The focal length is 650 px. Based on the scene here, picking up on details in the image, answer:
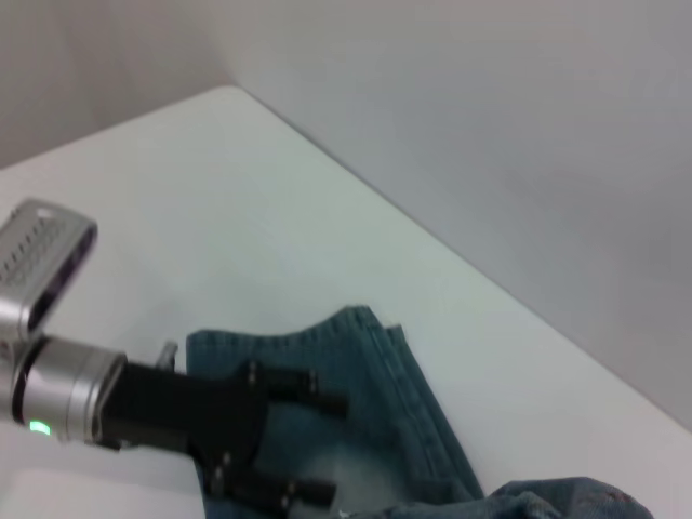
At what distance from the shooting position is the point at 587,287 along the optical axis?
51.3 cm

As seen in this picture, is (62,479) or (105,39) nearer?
(62,479)

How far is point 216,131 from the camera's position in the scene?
83.0 centimetres

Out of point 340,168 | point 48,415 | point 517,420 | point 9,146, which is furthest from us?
point 9,146

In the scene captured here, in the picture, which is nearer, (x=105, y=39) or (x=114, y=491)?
(x=114, y=491)

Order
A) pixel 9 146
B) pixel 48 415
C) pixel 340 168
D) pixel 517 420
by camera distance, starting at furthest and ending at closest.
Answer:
pixel 9 146 > pixel 340 168 > pixel 517 420 > pixel 48 415

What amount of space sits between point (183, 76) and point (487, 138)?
2.231 feet

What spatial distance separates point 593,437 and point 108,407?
34.9cm

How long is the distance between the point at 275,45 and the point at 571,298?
1.446 ft

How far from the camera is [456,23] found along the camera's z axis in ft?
1.603

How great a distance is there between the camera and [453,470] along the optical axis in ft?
1.556

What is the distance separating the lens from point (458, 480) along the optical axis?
46.9 centimetres

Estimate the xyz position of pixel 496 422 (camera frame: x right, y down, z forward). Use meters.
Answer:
(0.112, 0.126, 0.515)

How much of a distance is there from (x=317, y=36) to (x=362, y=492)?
1.442 feet

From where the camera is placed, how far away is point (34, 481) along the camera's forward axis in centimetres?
50.3

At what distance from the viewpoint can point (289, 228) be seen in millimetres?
691

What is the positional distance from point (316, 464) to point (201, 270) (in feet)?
0.823

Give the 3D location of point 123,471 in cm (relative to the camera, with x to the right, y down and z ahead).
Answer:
(-17.5, 16.1, 50.5)

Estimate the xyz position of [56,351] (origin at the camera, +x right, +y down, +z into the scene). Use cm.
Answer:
(-17.2, 5.3, 38.4)

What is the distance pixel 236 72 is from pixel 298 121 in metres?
0.152

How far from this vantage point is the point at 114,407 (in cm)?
38.0

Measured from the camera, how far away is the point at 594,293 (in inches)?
20.12

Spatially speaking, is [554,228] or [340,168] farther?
[340,168]
